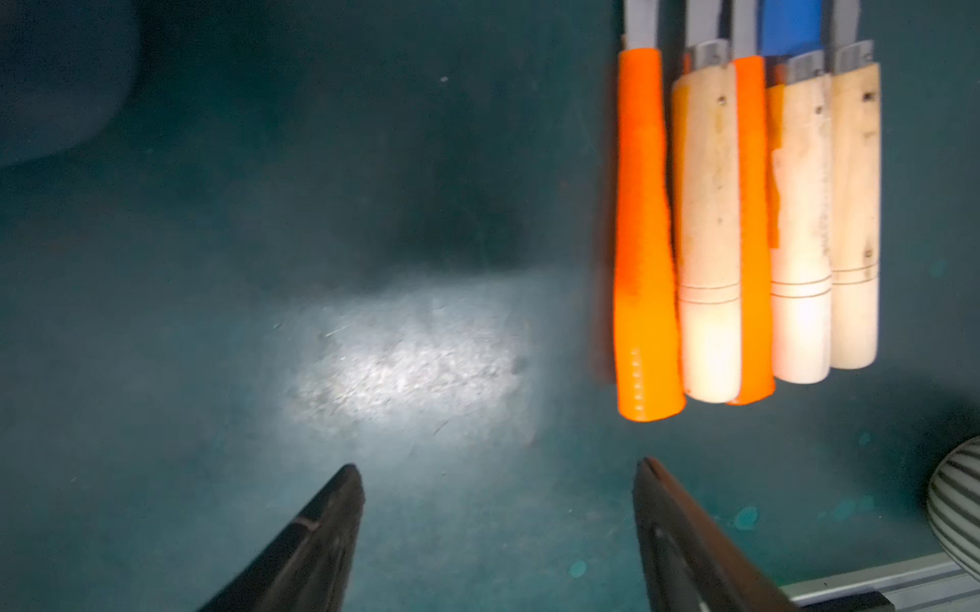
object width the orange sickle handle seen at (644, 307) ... 22 mm.
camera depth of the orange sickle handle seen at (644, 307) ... 149 mm.
